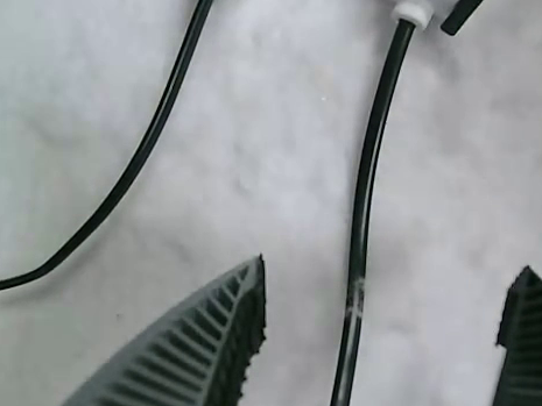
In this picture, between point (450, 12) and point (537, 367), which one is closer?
point (537, 367)

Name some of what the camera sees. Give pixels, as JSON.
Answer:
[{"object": "black cable", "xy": [365, 190]}]

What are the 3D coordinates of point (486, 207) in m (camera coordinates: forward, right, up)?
(0.146, 0.060, -0.001)

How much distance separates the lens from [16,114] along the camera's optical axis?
180 mm

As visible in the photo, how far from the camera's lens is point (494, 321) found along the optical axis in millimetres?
145

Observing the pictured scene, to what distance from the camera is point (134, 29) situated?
172 mm

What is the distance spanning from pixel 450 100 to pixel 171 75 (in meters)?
0.082

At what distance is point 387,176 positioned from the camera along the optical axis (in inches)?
5.97

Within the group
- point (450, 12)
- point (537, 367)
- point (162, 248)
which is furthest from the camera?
point (162, 248)

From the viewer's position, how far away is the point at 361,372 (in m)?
0.151

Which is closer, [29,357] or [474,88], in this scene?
[474,88]

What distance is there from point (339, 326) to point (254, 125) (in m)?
0.064

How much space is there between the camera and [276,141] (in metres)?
0.159

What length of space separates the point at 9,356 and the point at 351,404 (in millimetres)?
109

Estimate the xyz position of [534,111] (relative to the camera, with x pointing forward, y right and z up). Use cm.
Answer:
(14.4, 7.3, 2.5)

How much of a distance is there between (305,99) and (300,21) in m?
0.024

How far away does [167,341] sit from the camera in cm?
9.8

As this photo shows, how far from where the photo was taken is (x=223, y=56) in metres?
0.164
